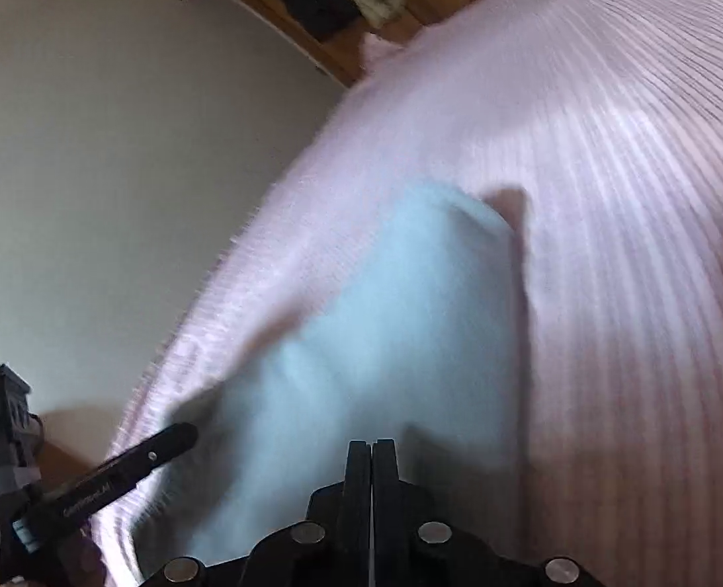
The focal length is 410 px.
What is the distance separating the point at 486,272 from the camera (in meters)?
0.17

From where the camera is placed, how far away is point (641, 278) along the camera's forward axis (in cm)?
12.3

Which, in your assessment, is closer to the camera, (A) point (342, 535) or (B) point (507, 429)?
(A) point (342, 535)

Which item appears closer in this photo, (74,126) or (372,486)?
(372,486)

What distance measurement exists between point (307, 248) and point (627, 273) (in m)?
0.33

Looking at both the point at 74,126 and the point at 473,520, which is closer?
the point at 473,520

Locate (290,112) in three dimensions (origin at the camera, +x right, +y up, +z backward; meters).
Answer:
(-0.476, 1.226, -2.535)

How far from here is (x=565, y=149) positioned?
0.662 ft

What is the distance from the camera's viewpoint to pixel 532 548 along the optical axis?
0.09 metres

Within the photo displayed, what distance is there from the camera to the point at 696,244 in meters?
0.11

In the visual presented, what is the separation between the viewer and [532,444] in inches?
4.54

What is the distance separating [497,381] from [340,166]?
0.49 meters

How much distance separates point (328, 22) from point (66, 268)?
239.3 centimetres

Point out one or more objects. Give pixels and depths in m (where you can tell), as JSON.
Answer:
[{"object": "pants", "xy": [386, 334]}, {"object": "white wall", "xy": [41, 167], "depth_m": 1.342}]

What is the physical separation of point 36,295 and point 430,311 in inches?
64.85

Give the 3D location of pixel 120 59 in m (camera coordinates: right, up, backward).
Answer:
(-1.380, 1.416, -1.781)

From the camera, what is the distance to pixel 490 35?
1.760 ft

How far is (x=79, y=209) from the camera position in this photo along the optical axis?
1431 millimetres
